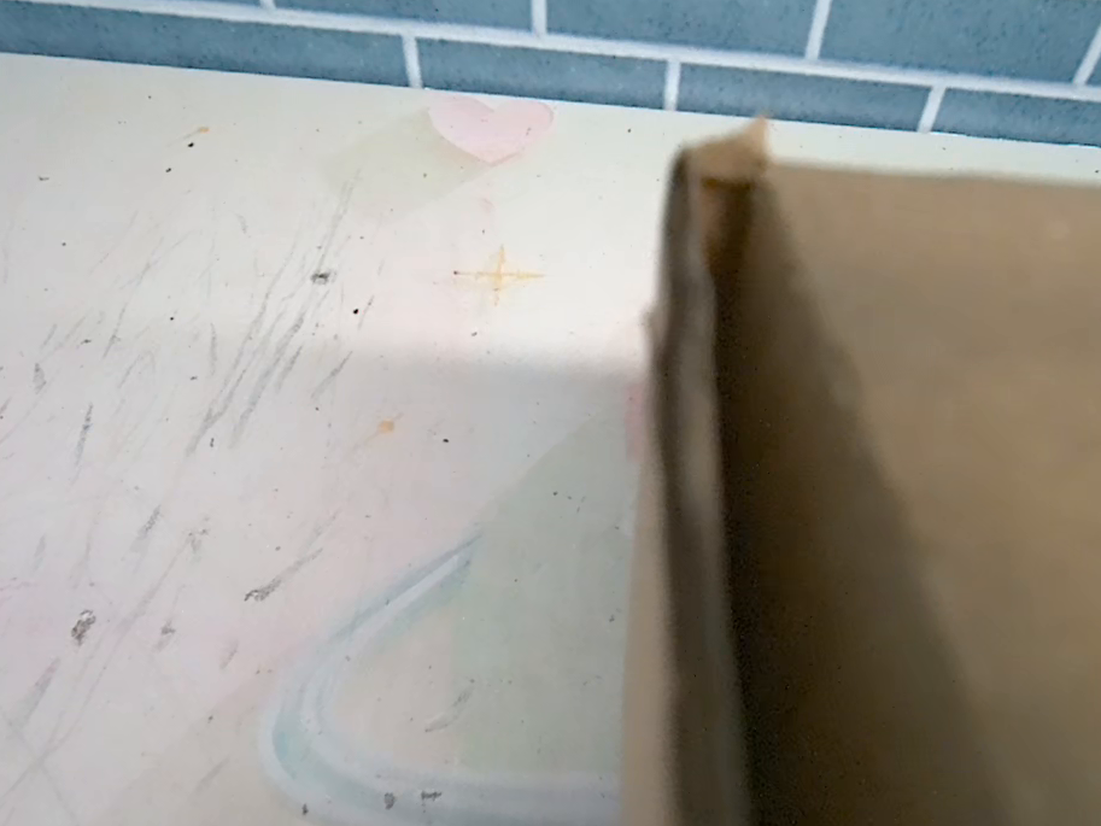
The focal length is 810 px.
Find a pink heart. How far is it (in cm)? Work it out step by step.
Pixel: (490, 128)
Opposite edges: (433, 126), (541, 135)
Size in the image = √((541 - 433)² + (135 - 126)²) = 108 px
Actual size ≈ 4.6 cm
Depth = focal length · actual size / size in the image = 810 · 4.6 / 108 = 34.5 cm
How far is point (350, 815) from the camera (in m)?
0.183
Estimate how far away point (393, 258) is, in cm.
29.6
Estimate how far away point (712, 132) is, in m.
0.356
